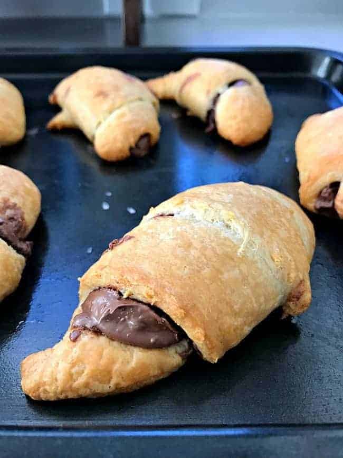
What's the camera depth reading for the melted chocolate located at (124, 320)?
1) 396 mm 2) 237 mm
2
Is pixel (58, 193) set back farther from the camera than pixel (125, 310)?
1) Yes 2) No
1
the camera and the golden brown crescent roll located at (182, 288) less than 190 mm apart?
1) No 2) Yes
1
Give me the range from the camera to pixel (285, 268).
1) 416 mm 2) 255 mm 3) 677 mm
2
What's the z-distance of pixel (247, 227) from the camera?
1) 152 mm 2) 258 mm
2
